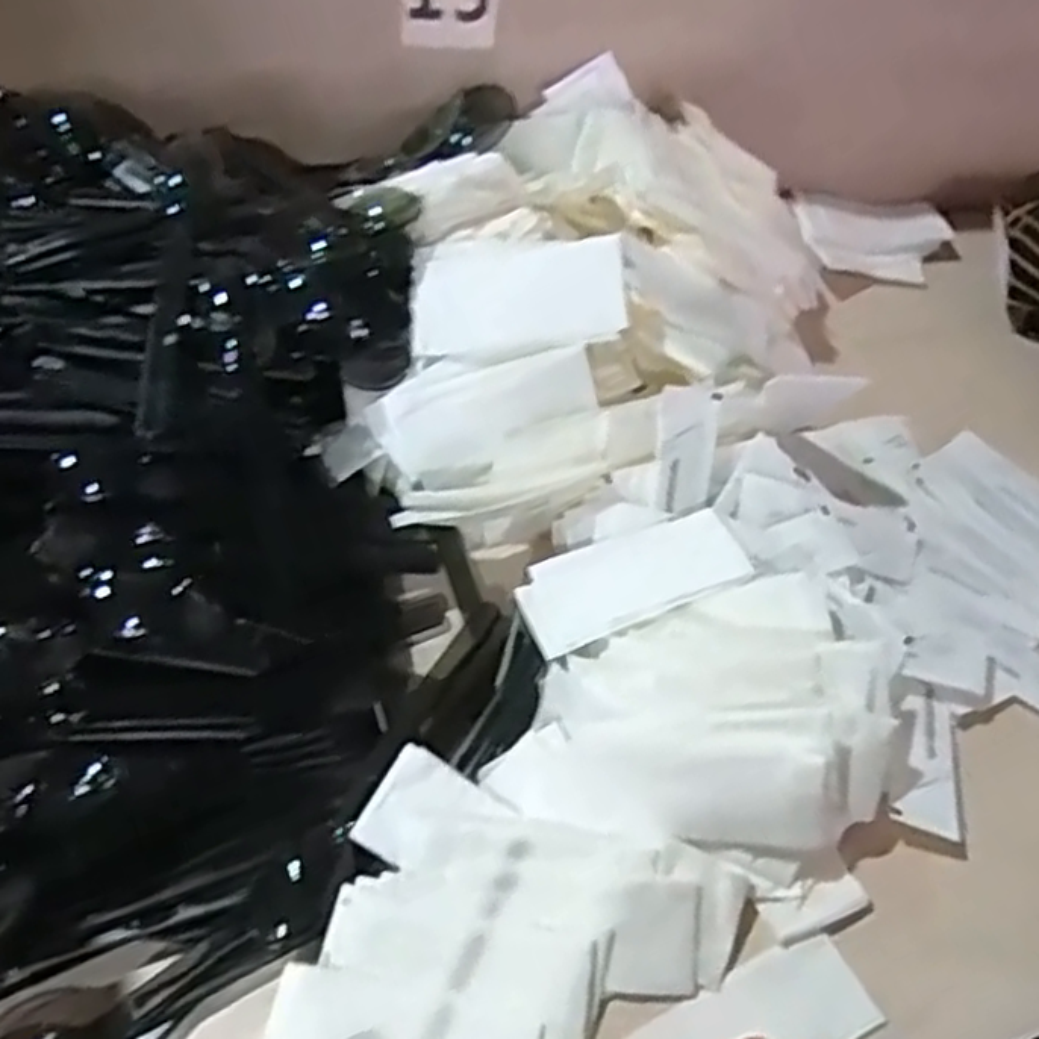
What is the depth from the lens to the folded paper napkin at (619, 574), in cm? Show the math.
Edges: (523, 618), (731, 533)
Actual size across the line of sight ≈ 9.7 cm
Apparent size = √((731 - 523)² + (618 - 533)²) = 225 px
Focal length ≈ 1020 px
Depth = focal length × actual size / apparent size = 1020 × 9.7 / 225 = 44.0 cm
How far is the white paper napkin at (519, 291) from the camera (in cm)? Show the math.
Edges: (411, 308), (625, 298)
Actual size across the line of sight ≈ 9.9 cm
Apparent size = √((625 - 411)² + (308 - 298)²) = 214 px
Depth = focal length × actual size / apparent size = 1020 × 9.9 / 214 = 47.2 cm
